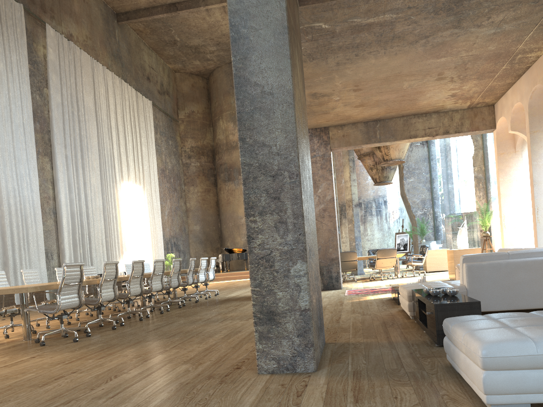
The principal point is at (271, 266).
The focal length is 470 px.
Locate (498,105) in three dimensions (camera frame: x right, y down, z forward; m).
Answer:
(4.89, -3.46, 10.03)

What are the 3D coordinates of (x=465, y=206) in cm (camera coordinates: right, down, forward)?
(1132, -347, 2715)

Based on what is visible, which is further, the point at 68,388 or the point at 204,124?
the point at 204,124

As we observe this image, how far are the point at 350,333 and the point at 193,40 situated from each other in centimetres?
2127

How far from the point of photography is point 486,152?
878 inches

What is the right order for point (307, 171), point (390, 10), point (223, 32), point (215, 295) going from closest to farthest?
point (307, 171) → point (390, 10) → point (215, 295) → point (223, 32)

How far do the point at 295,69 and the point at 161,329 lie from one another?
13.4 ft

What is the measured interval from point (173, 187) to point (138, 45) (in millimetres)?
6755

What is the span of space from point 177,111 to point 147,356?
77.0ft

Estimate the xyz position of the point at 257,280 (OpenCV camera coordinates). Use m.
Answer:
(-0.11, 0.11, 3.50)

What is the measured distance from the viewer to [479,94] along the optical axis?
31.0ft

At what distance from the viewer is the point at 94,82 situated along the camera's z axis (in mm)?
16890

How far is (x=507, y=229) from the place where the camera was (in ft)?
34.1

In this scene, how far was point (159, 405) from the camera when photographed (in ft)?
9.60

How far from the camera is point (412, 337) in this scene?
4474 mm

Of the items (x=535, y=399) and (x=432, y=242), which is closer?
(x=535, y=399)

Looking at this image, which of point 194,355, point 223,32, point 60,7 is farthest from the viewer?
point 223,32

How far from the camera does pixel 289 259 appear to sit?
3.45 m

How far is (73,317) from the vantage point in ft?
31.3

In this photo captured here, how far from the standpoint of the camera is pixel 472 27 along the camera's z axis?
6.51 m

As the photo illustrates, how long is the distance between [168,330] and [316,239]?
286 centimetres

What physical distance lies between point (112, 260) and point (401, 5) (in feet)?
45.7

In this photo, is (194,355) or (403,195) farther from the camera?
(403,195)
